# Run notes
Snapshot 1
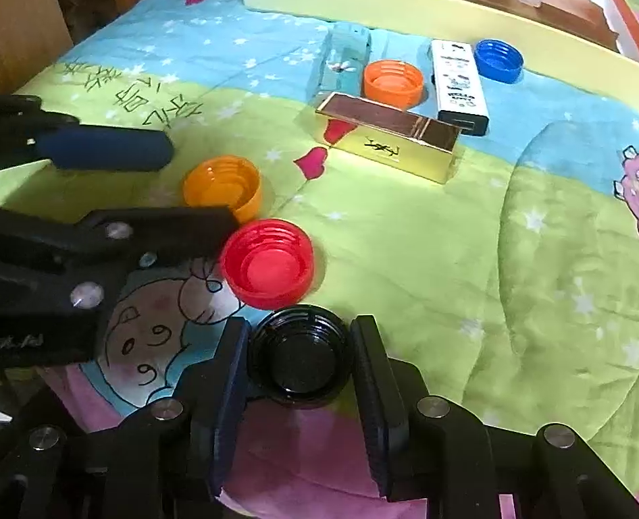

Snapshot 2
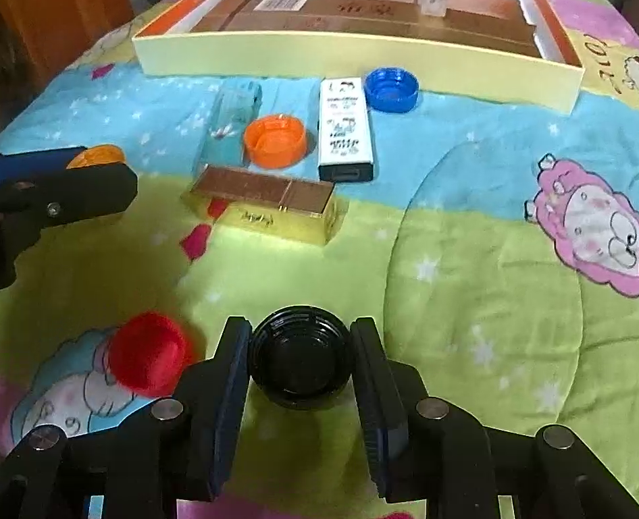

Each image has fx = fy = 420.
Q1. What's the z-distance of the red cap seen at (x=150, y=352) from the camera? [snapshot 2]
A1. I'd estimate 0.141 m.

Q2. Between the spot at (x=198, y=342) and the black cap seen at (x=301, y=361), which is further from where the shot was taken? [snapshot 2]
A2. It would be the spot at (x=198, y=342).

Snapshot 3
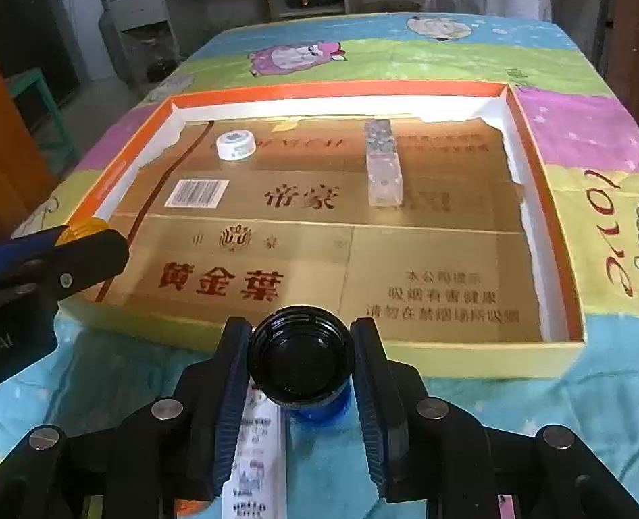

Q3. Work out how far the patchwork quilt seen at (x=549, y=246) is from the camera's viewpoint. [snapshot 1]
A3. The depth is 0.147 m.

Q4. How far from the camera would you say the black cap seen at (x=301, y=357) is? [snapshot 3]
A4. Depth: 0.118 m.

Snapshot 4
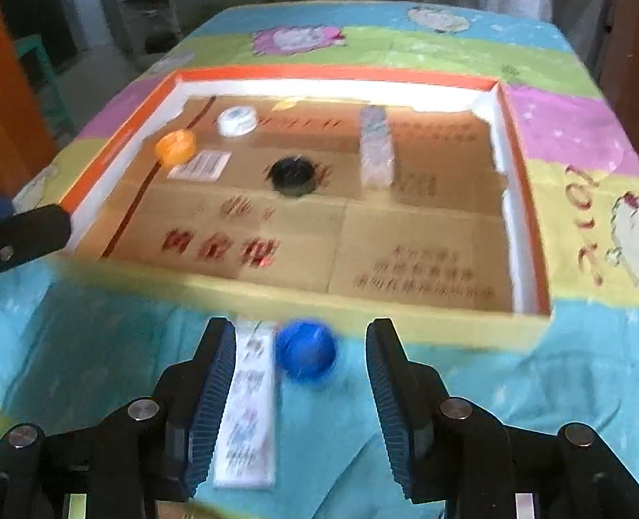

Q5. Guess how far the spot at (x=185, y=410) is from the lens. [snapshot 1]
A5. It's 0.074 m away.

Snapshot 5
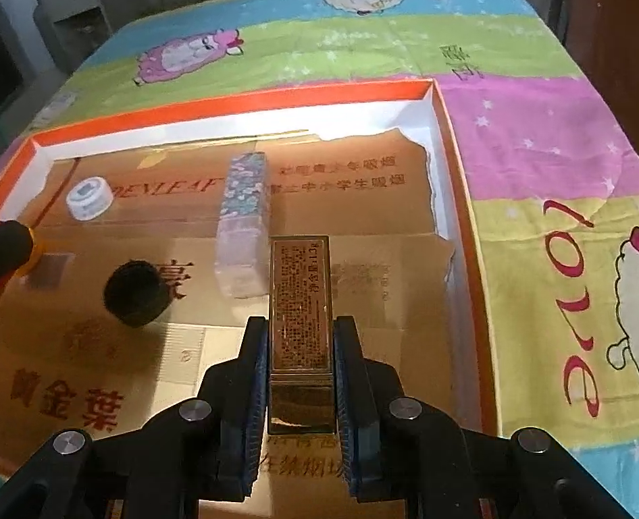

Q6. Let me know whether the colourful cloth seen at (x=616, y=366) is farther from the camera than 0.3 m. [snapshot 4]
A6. no

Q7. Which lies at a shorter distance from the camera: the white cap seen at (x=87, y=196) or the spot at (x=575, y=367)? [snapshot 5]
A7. That's the spot at (x=575, y=367).

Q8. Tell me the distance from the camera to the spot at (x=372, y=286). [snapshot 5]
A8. Roughly 0.179 m.

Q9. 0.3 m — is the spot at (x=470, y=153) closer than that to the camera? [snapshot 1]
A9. yes

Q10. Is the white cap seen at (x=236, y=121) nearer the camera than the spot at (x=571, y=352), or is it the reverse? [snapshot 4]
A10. Looks like the spot at (x=571, y=352).

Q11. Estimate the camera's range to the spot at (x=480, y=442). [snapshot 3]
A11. It's 0.065 m away.

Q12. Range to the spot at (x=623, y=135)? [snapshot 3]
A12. Depth: 0.278 m.

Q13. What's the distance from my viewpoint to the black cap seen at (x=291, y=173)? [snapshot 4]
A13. Somewhere near 0.265 m.

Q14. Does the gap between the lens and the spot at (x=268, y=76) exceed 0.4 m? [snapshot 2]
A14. no

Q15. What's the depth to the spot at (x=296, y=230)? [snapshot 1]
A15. Close to 0.140 m.

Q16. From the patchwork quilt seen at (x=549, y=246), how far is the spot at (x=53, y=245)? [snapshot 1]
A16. About 0.165 m, straight-line.

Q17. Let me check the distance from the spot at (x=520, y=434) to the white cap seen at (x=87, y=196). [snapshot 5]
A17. Just about 0.251 m.

